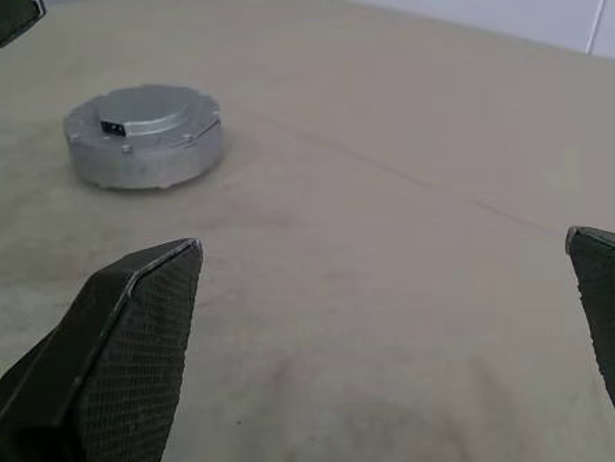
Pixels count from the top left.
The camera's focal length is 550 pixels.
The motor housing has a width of 85 millimeters.
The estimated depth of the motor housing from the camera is 303 millimeters.
